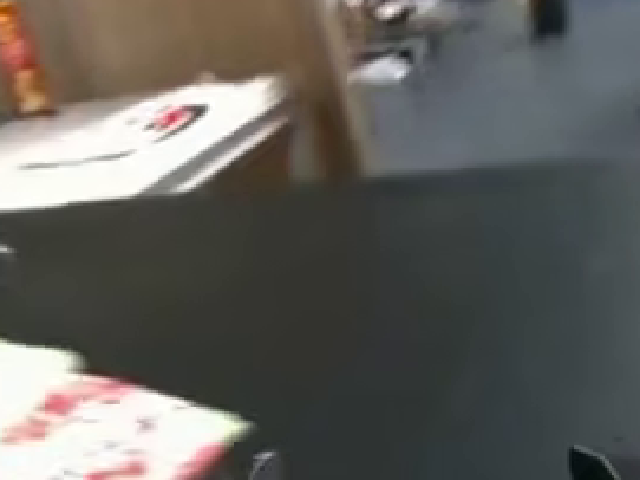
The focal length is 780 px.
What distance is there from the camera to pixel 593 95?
3548 millimetres

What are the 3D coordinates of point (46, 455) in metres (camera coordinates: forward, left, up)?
(0.367, 0.126, -0.100)

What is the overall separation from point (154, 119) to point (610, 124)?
2.515 metres

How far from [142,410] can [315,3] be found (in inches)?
31.58

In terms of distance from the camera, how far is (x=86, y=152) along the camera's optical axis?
1036 mm

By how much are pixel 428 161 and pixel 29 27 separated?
1951 mm

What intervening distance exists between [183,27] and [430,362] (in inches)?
51.72

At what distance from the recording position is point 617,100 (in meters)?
3.381

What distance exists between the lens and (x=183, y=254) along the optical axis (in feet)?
2.065

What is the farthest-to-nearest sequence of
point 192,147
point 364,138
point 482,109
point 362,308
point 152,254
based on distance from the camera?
point 482,109
point 364,138
point 192,147
point 152,254
point 362,308

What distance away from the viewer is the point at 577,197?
528 millimetres

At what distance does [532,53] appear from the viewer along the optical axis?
15.257 ft

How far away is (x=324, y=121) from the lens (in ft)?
4.219

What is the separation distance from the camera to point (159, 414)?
39.6 cm

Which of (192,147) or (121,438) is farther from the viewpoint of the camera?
(192,147)

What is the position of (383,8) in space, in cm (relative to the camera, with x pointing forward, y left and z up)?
(628.8, -52.6, 184.0)

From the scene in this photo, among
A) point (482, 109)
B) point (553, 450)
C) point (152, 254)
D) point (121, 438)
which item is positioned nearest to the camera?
point (553, 450)

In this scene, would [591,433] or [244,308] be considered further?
[244,308]

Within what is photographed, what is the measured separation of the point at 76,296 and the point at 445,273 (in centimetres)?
29.1

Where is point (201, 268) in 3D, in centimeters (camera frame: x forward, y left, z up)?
(59.3, 8.7, -2.2)

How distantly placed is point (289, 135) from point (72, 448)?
0.969m

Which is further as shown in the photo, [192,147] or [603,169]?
[192,147]

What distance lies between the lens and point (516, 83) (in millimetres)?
4067
